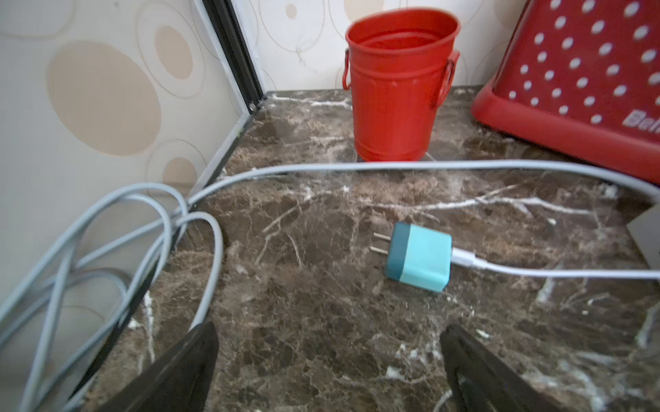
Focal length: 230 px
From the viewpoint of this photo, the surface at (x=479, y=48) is 34 centimeters away.
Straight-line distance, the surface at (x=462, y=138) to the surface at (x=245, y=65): 36 centimeters.
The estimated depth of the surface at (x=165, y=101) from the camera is 30 centimeters.
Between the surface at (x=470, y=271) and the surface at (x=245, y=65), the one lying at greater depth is the surface at (x=245, y=65).
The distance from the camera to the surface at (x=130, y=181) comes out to 27 centimeters.
